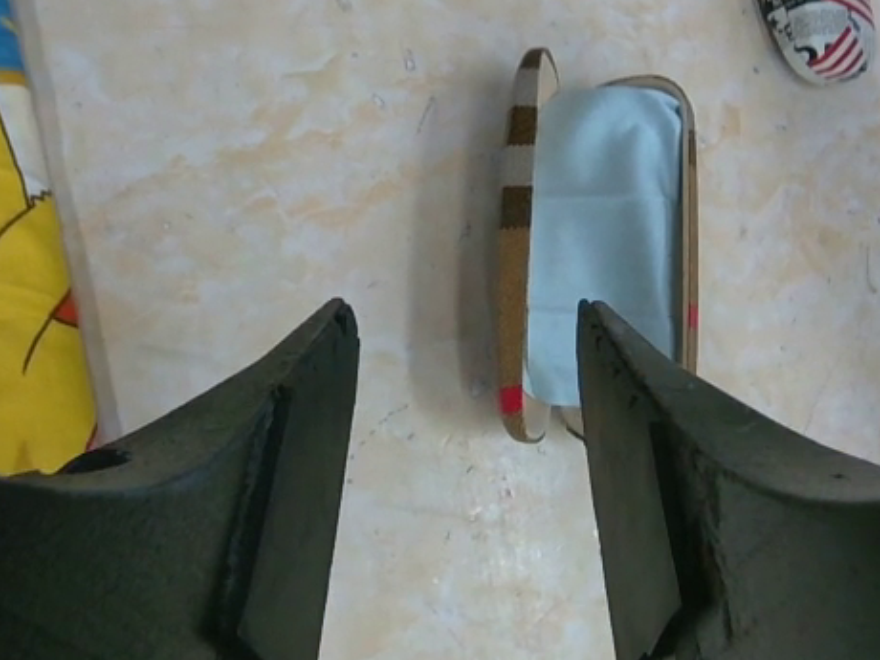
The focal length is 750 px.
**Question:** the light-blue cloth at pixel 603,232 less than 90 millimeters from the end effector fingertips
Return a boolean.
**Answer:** False

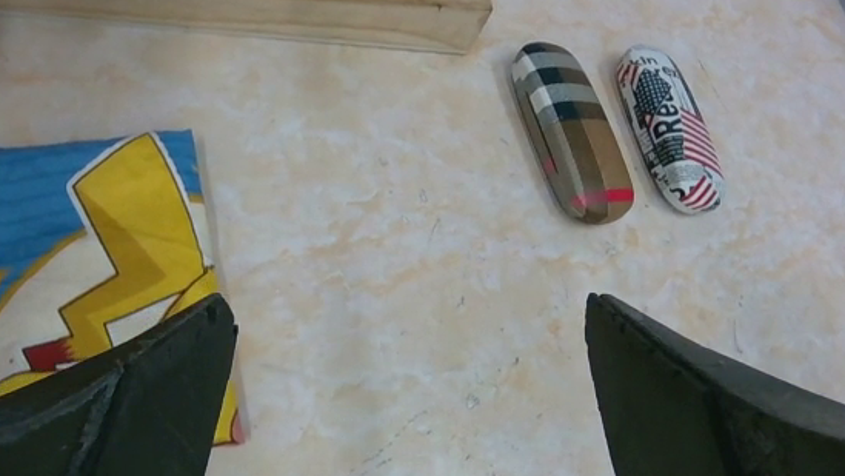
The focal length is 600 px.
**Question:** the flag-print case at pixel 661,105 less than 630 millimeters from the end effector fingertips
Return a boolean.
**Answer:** True

